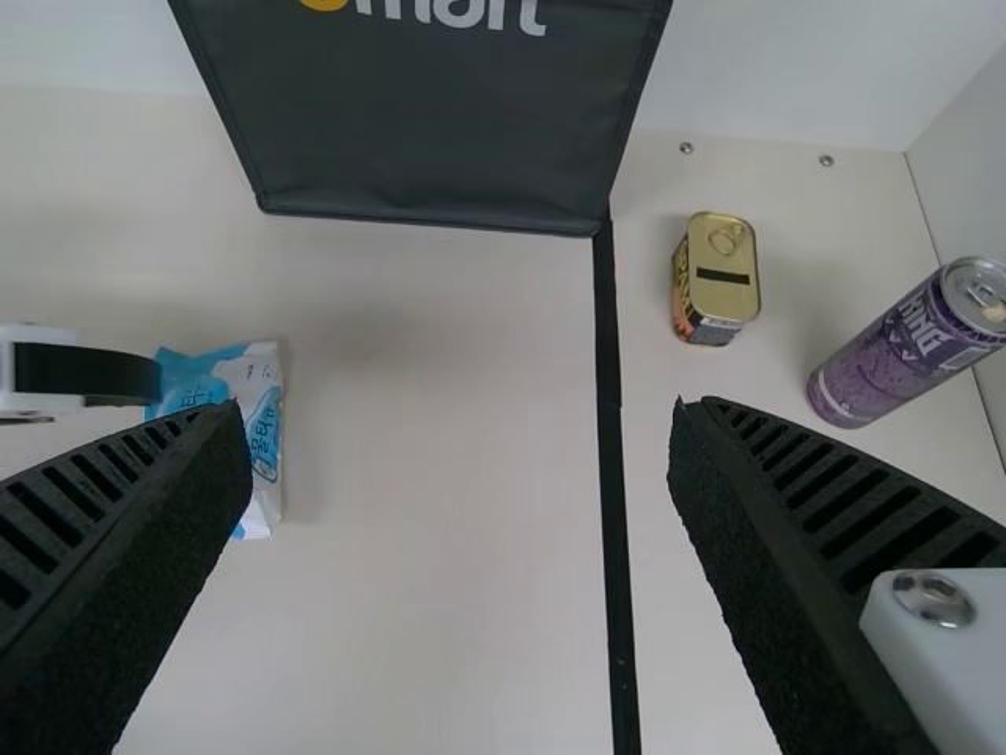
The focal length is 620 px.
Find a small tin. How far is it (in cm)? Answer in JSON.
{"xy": [714, 287], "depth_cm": 47.6}
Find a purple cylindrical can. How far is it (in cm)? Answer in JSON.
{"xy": [948, 323], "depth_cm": 35.8}
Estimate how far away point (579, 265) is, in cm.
53.0
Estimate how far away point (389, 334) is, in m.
0.49
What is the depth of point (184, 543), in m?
0.09
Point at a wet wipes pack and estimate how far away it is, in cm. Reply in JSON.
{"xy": [242, 373], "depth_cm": 41.6}
